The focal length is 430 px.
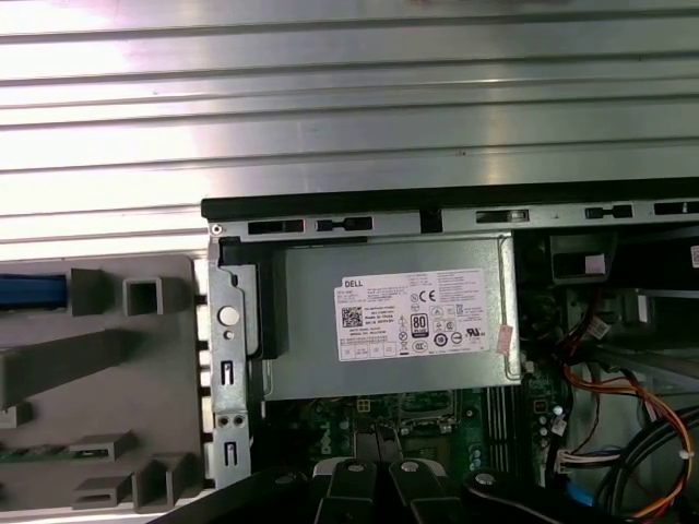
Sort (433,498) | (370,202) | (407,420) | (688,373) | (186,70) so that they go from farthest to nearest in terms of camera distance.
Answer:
(186,70)
(407,420)
(688,373)
(370,202)
(433,498)

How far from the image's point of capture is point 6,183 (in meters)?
0.372

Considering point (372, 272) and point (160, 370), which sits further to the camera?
point (160, 370)

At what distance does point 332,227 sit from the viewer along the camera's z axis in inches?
8.21

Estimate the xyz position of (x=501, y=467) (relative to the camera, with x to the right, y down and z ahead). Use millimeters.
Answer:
(125, 165, 353)

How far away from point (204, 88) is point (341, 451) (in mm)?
331

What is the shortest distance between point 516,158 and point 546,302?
5.10 inches

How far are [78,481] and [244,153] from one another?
0.311 m

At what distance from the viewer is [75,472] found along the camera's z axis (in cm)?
35.8

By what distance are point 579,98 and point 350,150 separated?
213mm

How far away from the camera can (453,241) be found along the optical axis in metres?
0.219

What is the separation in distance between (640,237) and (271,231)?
241mm

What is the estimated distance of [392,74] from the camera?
0.383m

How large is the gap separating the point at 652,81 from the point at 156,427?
534 mm

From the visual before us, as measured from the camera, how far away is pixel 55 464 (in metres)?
0.357

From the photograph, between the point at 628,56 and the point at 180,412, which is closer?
the point at 180,412

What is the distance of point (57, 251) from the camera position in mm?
371

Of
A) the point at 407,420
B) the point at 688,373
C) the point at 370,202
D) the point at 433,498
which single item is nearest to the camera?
the point at 433,498

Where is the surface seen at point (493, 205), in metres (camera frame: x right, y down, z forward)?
(0.070, -0.030, 0.211)

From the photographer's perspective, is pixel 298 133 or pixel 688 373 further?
pixel 298 133

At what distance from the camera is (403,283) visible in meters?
0.218

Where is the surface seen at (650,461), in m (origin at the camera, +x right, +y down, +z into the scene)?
(0.260, 0.168, 0.370)

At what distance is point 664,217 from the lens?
0.703 feet
